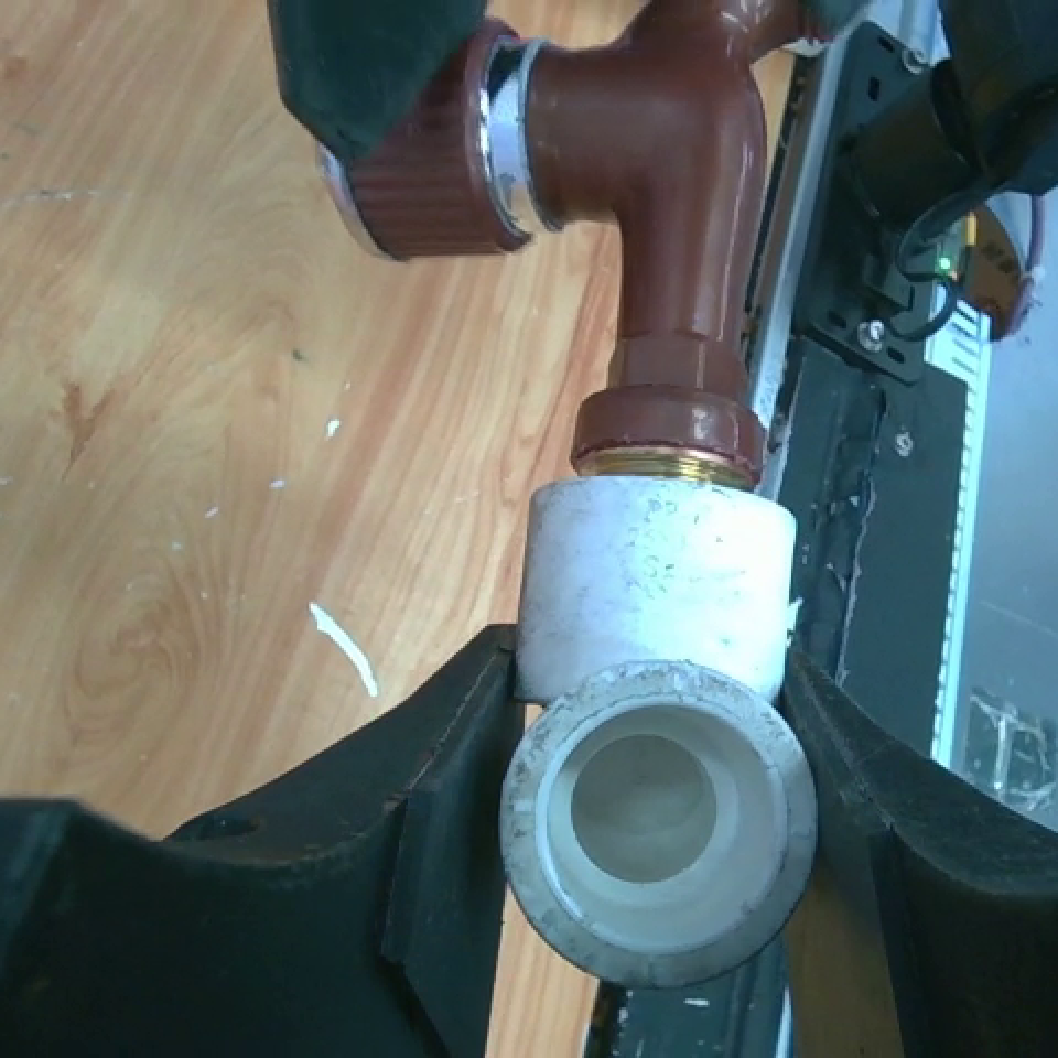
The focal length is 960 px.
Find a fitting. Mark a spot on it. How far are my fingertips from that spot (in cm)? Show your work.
Where the fingertips would meet: at (647, 657), depth ≈ 14.9 cm
Fitting: at (660, 585), depth ≈ 11.4 cm
Ahead = object depth - fingertip depth = 11.4 - 14.9 = -3.5 cm
Right of the fingertips ≈ 0.2 cm
Down from the fingertips ≈ -1.3 cm
Straight-line distance = sqrt(ahead^2 + right^2 + down^2) = sqrt((-3.5)^2 + 0.2^2 + (-1.3)^2) = 3.7 cm
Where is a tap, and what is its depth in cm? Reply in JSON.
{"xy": [671, 199], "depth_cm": 13.3}
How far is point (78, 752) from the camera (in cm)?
25.0
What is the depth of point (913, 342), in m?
0.422
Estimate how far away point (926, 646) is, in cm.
41.0
